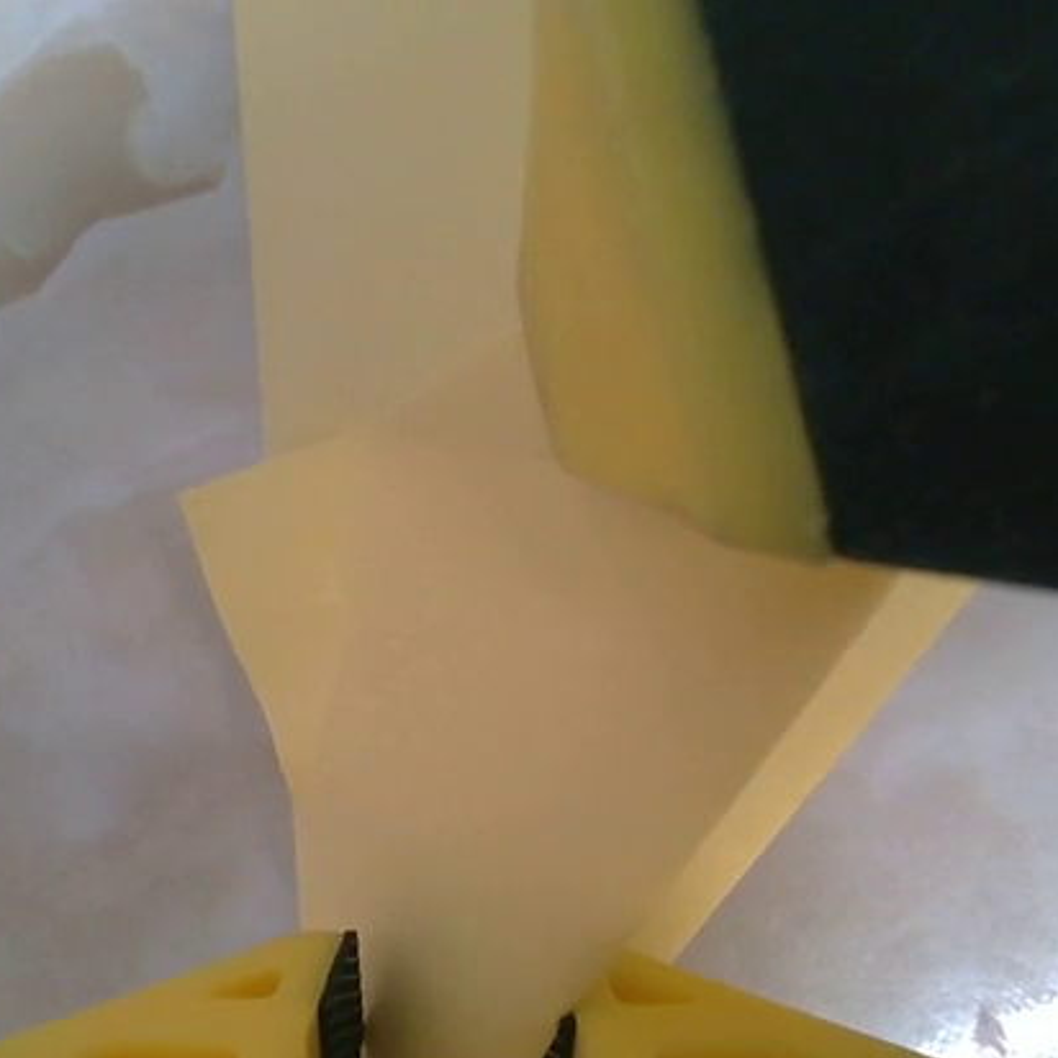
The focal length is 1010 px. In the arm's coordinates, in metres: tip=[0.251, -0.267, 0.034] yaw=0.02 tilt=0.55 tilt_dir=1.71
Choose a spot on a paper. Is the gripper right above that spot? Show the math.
Paper: at (486, 712)
Spot straight below the gripper: (448, 985)
Offset right in the image ≈ 0.003 m
Offset up in the image ≈ 0.026 m
Image right, in the arm's axes = (cos(yaw), sin(yaw)) = (cos(0.02), sin(0.02)) = (1.000, 0.020)
Image up, in the arm's axes = (-sin(yaw), cos(yaw)) = (-0.020, 1.000)
Move = offset right × image right + offset up × image up = 0.003 × (1.000, 0.020) + 0.026 × (-0.020, 1.000) = (0.002, 0.026) m
New position = tip + move = (0.251, -0.267) + (0.002, 0.026) = (0.253, -0.241) m
Length of the move = √(0.002² + 0.026²) = 0.026 m
Lined up (within 0.02 m)? 0.026 ≥ 0.02, so no
